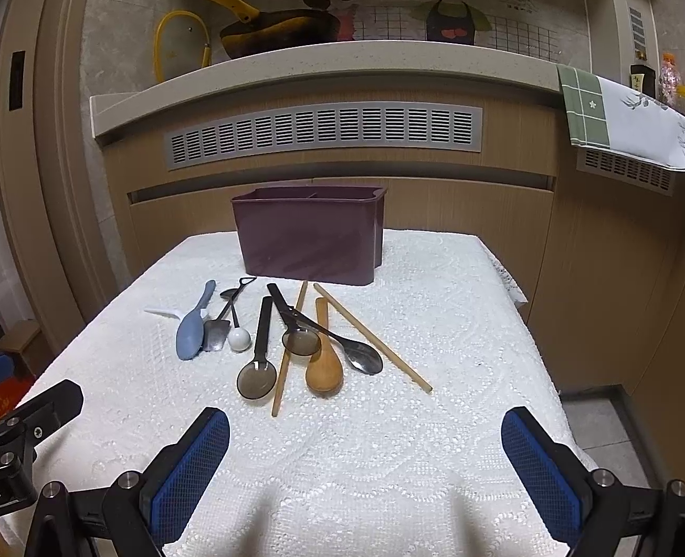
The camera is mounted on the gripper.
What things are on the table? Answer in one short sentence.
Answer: A purple container, several spoons of different colours and two thin wooden sticks are on the white-covered table.
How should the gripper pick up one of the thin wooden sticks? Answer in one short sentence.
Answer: Close the jaws gently across the stick's narrow width, taking care not to drag the spoons lying near it.
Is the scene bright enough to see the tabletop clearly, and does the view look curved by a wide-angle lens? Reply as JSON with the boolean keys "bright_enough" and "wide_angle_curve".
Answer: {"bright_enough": true, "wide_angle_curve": true}
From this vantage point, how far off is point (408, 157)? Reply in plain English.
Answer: Somewhere near 503 mm.
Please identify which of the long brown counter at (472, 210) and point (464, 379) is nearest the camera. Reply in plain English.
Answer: Pretty sure it's point (464, 379).
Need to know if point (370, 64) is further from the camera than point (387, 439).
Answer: yes
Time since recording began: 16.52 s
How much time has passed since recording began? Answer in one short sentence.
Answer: 16.52 seconds have passed since recording began.
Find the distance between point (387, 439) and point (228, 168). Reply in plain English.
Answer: It comes to 535 mm.
